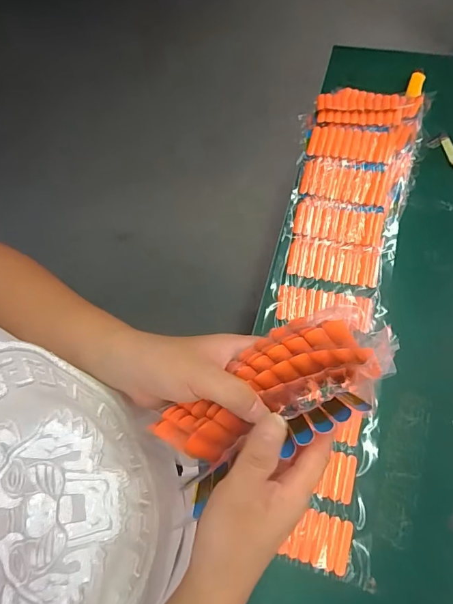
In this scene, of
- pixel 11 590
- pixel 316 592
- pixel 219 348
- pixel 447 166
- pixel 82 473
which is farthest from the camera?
pixel 447 166

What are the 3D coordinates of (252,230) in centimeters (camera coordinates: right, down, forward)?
(12.1, -33.8, 189.4)

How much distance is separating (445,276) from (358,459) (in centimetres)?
34.6

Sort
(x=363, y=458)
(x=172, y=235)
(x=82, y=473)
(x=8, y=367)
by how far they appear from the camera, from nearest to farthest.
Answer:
(x=8, y=367) → (x=82, y=473) → (x=363, y=458) → (x=172, y=235)

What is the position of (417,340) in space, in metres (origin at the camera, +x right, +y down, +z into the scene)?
(0.302, 0.061, 0.634)

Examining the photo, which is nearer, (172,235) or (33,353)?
(33,353)

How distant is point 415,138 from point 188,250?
1361 mm

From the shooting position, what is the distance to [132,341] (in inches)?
12.20

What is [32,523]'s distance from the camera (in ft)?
0.758

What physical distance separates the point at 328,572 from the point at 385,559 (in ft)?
0.246

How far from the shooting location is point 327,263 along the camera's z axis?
71.5 centimetres

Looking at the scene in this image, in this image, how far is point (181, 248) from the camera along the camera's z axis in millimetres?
2002

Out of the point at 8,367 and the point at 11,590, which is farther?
the point at 8,367

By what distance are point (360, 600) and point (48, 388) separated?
0.484 m

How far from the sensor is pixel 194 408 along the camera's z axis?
315 millimetres

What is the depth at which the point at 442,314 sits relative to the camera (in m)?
0.646

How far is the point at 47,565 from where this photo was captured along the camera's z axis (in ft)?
0.753

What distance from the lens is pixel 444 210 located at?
2.449 feet

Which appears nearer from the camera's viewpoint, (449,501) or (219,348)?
(219,348)

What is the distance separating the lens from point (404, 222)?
0.725 m

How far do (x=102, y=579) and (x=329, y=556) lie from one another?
1.220ft

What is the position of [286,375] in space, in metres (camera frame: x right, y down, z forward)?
(0.046, 0.057, 0.308)

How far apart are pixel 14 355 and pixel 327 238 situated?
1.943 feet
